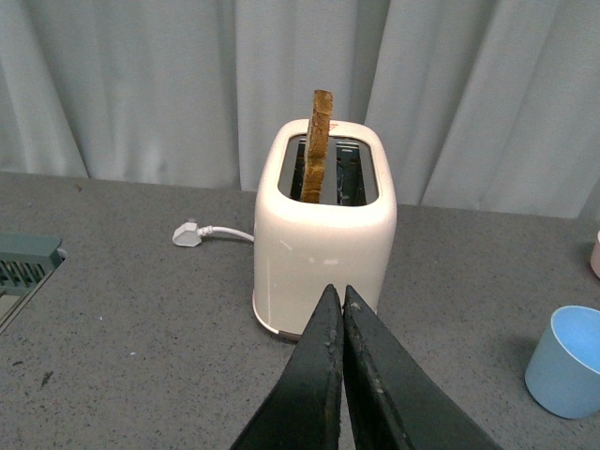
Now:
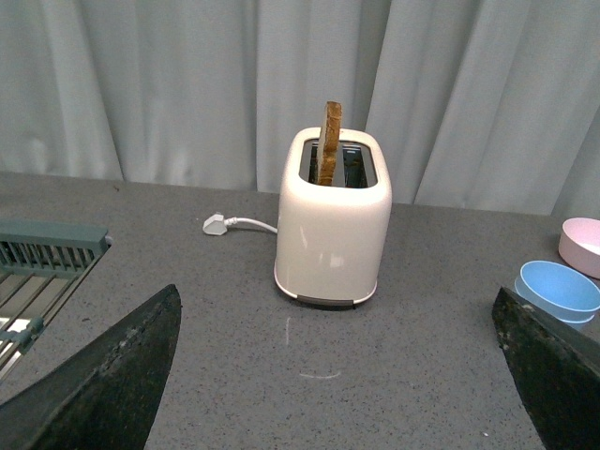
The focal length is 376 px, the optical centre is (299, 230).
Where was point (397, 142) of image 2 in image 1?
[403, 135]
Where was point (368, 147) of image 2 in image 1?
[368, 145]
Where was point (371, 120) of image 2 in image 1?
[371, 113]
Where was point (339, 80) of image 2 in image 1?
[334, 60]
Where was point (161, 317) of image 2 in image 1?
on the gripper
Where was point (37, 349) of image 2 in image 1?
out of view
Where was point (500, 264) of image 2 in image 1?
[522, 282]
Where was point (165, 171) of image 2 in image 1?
[135, 166]
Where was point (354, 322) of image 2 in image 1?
hidden
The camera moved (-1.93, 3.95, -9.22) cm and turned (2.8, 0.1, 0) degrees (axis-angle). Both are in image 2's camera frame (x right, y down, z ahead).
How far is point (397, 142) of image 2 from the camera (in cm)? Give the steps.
In image 1: (403, 135)
Lens distortion: small
Without the rotation = (403, 135) rotated by (-2.8, -0.1, 0) degrees = (401, 154)
Shift in y = 154 - 142 = 12 px
Pixels from centre = 154 - 230 = -76 px
Depth = (focal length * move down - pixels from centre * move ahead) / shift = (376 * 3.95 - (-76) * (-9.22)) / 12 = (1485.2 - 700.72) / 12 = 784.48 / 12 = 65.4 cm
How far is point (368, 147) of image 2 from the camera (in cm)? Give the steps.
In image 1: (368, 145)
Lens distortion: small
Without the rotation = (368, 145) rotated by (-2.8, -0.1, 0) degrees = (367, 164)
Shift in y = 164 - 147 = 17 px
Pixels from centre = 164 - 230 = -66 px
Depth = (focal length * move down - pixels from centre * move ahead) / shift = (376 * 3.95 - (-66) * (-9.22)) / 17 = (1485.2 - 608.52) / 17 = 876.68 / 17 = 51.6 cm
